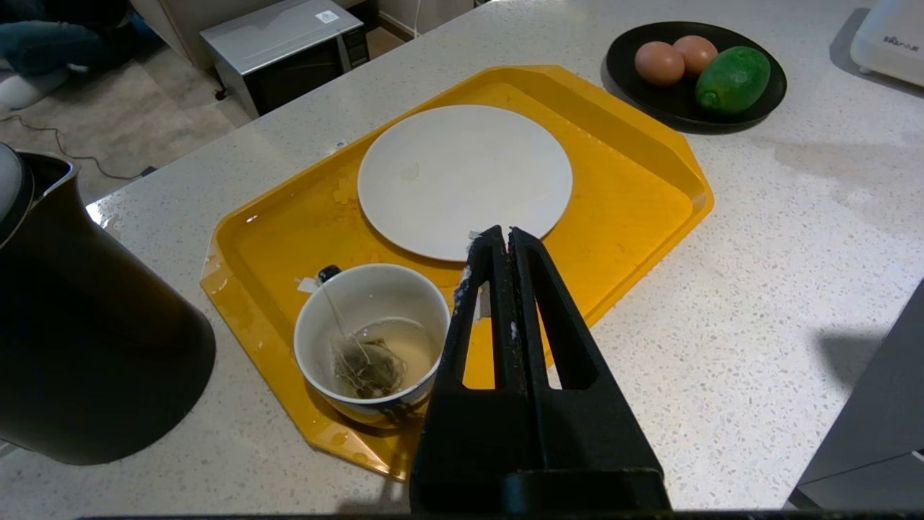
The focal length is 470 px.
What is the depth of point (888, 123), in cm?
52.1
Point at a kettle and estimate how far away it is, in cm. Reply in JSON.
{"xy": [107, 341], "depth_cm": 27.3}
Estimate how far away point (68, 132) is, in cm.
174.1
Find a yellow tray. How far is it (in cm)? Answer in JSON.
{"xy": [299, 230], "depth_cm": 43.7}
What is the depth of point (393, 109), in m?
0.541
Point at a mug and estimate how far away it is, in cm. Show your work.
Position in the image: (377, 291)
Endpoints: (346, 416), (389, 264)
Span in the image = √((389 - 346)² + (416 - 264)²) = 158 px
Physical span ≈ 9.4 cm
Depth = focal length × physical span / span in the image = 470 × 9.4 / 158 = 28.0 cm
